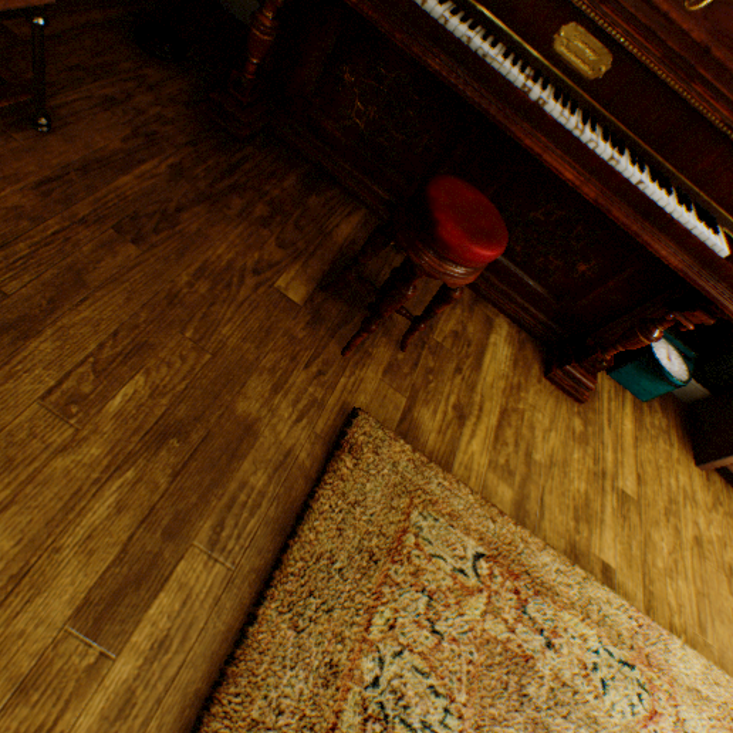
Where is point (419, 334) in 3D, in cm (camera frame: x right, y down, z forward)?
(26, -17, 229)

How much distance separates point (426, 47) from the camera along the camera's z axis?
5.37 feet

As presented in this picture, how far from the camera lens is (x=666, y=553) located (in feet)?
8.12

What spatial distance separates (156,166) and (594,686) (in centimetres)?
272

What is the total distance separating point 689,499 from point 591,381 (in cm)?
93

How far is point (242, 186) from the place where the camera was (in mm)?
2128

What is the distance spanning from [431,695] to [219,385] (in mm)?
1193

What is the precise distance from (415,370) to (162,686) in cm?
147

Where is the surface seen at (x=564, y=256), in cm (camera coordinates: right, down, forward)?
(103, -59, 243)

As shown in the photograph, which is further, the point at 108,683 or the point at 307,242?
the point at 307,242

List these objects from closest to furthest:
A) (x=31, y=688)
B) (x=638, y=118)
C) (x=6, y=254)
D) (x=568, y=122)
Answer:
(x=31, y=688), (x=6, y=254), (x=568, y=122), (x=638, y=118)

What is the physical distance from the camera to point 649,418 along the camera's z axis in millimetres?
3021

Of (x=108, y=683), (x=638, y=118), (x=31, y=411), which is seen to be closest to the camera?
(x=108, y=683)

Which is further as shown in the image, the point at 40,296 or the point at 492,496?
the point at 492,496

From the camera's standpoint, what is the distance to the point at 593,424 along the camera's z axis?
2681 mm

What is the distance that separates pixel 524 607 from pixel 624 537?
84cm

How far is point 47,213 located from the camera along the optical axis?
61.2 inches

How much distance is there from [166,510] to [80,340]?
63cm

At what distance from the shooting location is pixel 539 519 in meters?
2.13

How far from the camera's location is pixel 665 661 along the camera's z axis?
2073 mm

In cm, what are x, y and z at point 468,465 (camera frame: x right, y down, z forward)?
(43, 42, 206)

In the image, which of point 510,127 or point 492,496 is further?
point 492,496

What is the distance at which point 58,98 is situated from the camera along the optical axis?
71.0 inches
